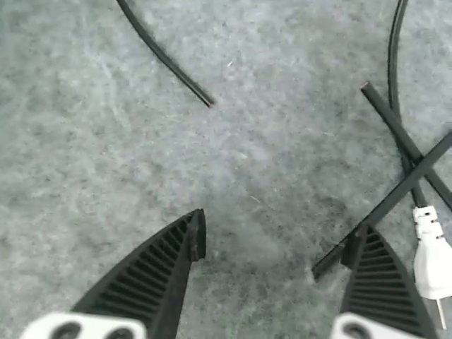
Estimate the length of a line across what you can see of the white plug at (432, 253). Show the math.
Physical size ≈ 4.8 cm
Endpoints: (432, 206), (433, 317)
Size in pixels = sqrt((433 - 432)^2 + (317 - 206)^2) = 111 px
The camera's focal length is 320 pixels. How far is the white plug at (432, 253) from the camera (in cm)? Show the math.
Distance from the camera = focal length * physical size / size in pixels = 320 * 4.8 / 111 = 13.8 cm
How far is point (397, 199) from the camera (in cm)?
14.4
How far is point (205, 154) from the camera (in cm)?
14.2
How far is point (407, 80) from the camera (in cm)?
15.9
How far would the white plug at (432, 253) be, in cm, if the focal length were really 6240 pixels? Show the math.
Distance from the camera = focal length * physical size / size in pixels = 6240 * 4.8 / 111 = 269.8 cm
